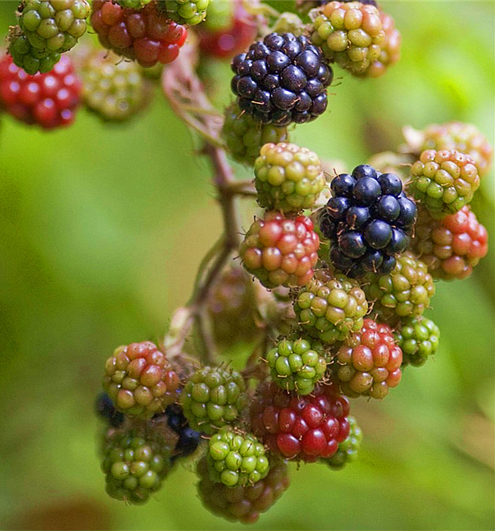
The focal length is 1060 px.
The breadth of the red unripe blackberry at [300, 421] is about 16 millimeters.
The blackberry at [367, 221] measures 17 millimeters across.
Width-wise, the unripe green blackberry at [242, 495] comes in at 15 millimeters.
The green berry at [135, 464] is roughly 11 millimeters across.
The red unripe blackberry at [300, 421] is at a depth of 173 millimeters.
